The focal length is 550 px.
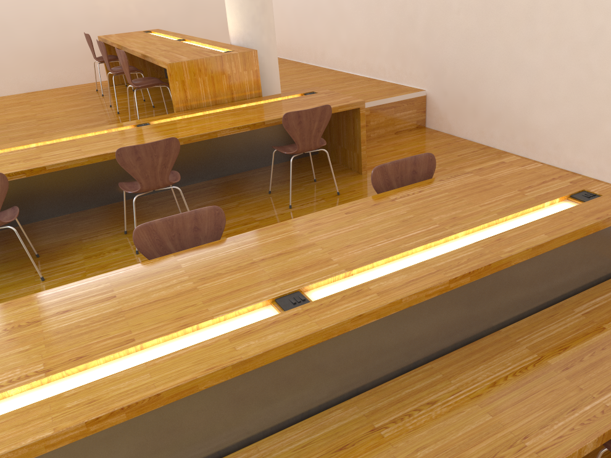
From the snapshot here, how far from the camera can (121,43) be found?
5.78 metres

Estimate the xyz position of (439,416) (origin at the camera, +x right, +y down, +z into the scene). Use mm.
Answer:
(416, 582, 1691)

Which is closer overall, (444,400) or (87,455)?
(87,455)

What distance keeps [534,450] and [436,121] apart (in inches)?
170

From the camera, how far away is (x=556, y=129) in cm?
425

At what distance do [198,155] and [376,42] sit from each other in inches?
104

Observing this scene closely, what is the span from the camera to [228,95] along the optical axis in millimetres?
4531

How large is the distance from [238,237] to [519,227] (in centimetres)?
111

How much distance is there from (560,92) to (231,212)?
2.63m

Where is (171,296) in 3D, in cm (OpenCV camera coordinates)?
(-45, 23, 185)

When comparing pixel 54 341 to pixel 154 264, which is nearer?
pixel 54 341

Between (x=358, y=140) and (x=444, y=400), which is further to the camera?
(x=358, y=140)

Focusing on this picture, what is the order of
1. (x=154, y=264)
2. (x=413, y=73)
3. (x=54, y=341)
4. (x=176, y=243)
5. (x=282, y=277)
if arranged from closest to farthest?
1. (x=54, y=341)
2. (x=282, y=277)
3. (x=154, y=264)
4. (x=176, y=243)
5. (x=413, y=73)

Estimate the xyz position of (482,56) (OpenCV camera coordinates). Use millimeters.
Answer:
(1528, -1488, 4712)

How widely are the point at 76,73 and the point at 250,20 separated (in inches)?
137

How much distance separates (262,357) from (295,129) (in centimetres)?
247

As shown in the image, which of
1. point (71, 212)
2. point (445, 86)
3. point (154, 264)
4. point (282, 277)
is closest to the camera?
point (282, 277)

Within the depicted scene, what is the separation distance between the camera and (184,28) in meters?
7.69

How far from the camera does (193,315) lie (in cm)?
174

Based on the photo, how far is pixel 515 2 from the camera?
4.28 metres

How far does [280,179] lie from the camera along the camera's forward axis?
4.55 meters

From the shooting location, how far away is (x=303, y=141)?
3.86 metres

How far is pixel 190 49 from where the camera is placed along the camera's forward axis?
491cm
